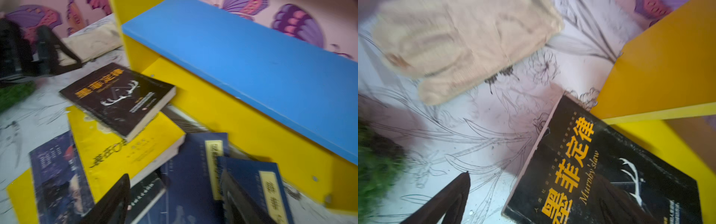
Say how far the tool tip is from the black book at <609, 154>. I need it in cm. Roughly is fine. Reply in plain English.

Close to 12 cm.

